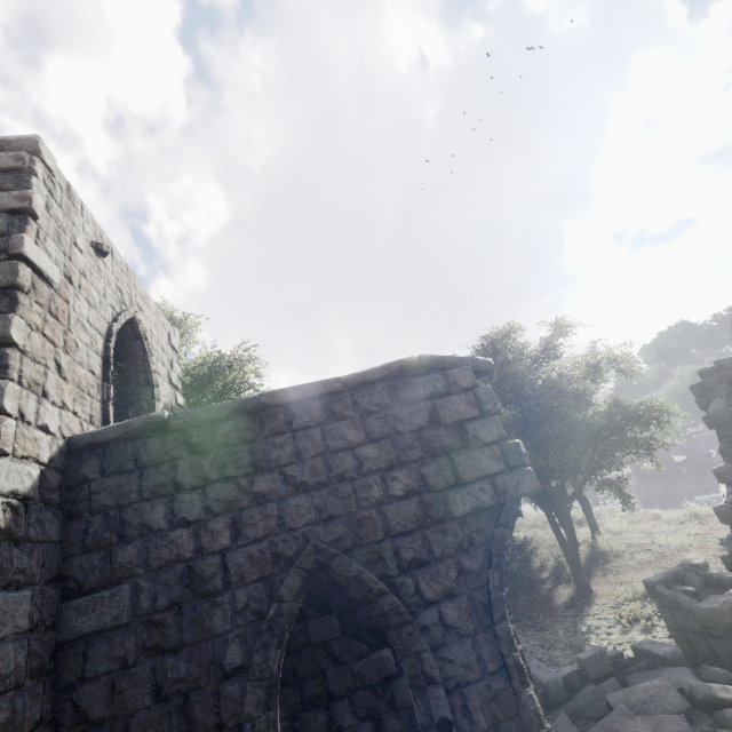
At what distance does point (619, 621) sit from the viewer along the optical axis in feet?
36.6

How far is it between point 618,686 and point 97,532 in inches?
340

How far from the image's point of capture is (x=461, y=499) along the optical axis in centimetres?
491

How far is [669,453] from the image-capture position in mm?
46719

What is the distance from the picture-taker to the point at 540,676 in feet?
22.1

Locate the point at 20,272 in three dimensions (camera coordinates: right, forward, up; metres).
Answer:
(-4.26, 4.51, 1.15)

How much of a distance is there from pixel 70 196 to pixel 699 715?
13081 millimetres

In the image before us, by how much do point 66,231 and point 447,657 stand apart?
26.7ft

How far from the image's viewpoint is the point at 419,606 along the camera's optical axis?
4.38 metres

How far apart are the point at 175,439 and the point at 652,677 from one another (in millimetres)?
9138

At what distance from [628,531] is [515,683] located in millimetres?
17948

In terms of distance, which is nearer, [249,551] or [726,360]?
[249,551]

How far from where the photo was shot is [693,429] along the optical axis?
63.2 metres

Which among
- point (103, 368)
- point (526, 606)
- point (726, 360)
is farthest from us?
point (526, 606)

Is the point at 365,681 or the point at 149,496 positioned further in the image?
the point at 365,681

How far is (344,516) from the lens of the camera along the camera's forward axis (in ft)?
15.5

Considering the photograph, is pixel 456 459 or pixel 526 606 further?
pixel 526 606

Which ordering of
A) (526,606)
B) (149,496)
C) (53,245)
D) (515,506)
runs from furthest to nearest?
(526,606) → (53,245) → (515,506) → (149,496)

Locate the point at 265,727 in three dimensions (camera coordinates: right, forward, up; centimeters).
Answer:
(-104, 379, -375)

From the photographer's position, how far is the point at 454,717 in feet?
13.0

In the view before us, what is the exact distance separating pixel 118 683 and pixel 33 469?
2444 millimetres

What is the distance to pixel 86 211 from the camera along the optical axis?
22.0 ft

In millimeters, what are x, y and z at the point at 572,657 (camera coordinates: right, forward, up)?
(5619, 9961, -7922)
